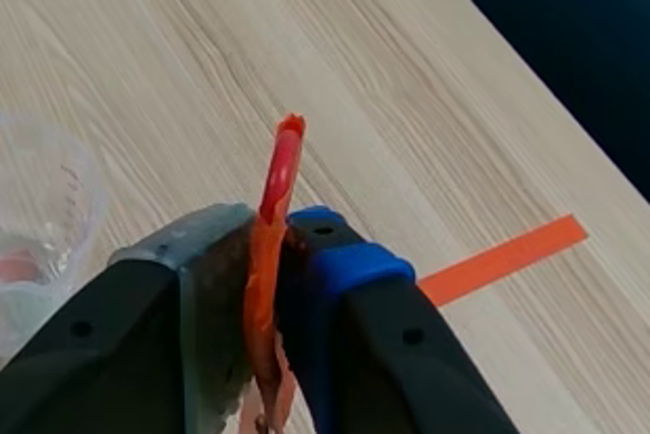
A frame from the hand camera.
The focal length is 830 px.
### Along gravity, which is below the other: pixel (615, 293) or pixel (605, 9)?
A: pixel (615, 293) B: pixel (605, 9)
A

